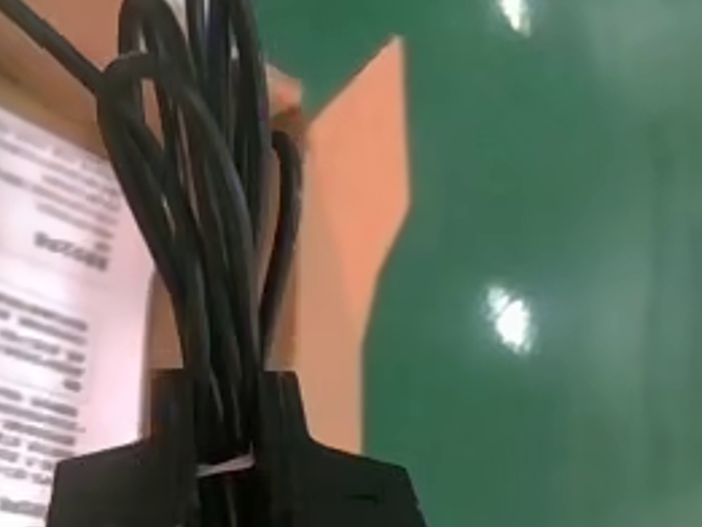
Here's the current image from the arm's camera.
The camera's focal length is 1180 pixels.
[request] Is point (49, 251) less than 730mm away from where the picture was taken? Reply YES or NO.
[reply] YES
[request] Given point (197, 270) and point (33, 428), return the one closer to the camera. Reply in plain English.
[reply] It looks like point (197, 270) is nearer.
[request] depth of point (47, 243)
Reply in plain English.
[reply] 297mm, roughly.
